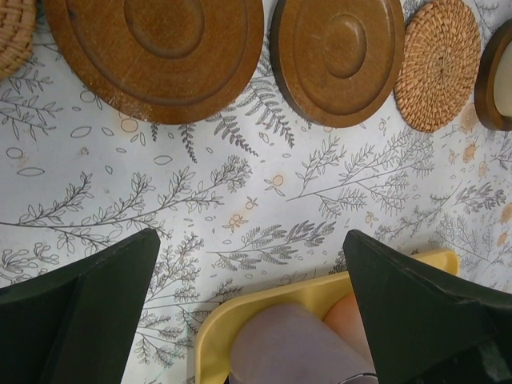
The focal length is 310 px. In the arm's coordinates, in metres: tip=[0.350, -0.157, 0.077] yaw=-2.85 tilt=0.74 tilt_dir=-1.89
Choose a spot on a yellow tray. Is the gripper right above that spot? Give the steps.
Yellow tray: pixel (318, 294)
Where the gripper would land: (204, 199)
Gap right in the picture ≈ 0.100 m
Gap up in the picture ≈ -0.100 m
Picture right, in the arm's axes = (cos(yaw), sin(yaw)) = (cos(-2.85), sin(-2.85)) = (-0.958, -0.287)
Picture up, in the arm's axes = (-sin(yaw), cos(yaw)) = (0.287, -0.958)
Move = gap right × picture right + gap up × picture up = 0.100 × (-0.958, -0.287) + (-0.100) × (0.287, -0.958) = (-0.124, 0.067) m
New position = tip + move = (0.350, -0.157) + (-0.124, 0.067) = (0.226, -0.090) m
Length of the move = √((-0.124)² + 0.067²) = 0.141 m
Lined up (within 0.02 m)? 0.141 ≥ 0.02, so no
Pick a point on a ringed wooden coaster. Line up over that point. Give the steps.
Ringed wooden coaster: pixel (488, 112)
Where the gripper would land: (204, 199)
Gap right in the picture ≈ 0.287 m
Gap up in the picture ≈ 0.056 m
Picture right, in the arm's axes = (cos(yaw), sin(yaw)) = (cos(-2.85), sin(-2.85)) = (-0.958, -0.287)
Picture up, in the arm's axes = (-sin(yaw), cos(yaw)) = (0.287, -0.958)
Move = gap right × picture right + gap up × picture up = 0.287 × (-0.958, -0.287) + 0.056 × (0.287, -0.958) = (-0.259, -0.136) m
New position = tip + move = (0.350, -0.157) + (-0.259, -0.136) = (0.091, -0.293) m
Length of the move = √((-0.259)² + (-0.136)²) = 0.293 m
Lined up already (within 0.02 m)? 0.293 ≥ 0.02, so no
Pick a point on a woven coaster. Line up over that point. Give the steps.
Woven coaster: pixel (434, 86)
Where the gripper would land: (204, 199)
Gap right in the picture ≈ 0.205 m
Gap up in the picture ≈ 0.077 m
Picture right, in the arm's axes = (cos(yaw), sin(yaw)) = (cos(-2.85), sin(-2.85)) = (-0.958, -0.287)
Picture up, in the arm's axes = (-sin(yaw), cos(yaw)) = (0.287, -0.958)
Move = gap right × picture right + gap up × picture up = 0.205 × (-0.958, -0.287) + 0.077 × (0.287, -0.958) = (-0.174, -0.133) m
New position = tip + move = (0.350, -0.157) + (-0.174, -0.133) = (0.176, -0.290) m
Length of the move = √((-0.174)² + (-0.133)²) = 0.219 m
Lined up already (within 0.02 m)? 0.219 ≥ 0.02, so no
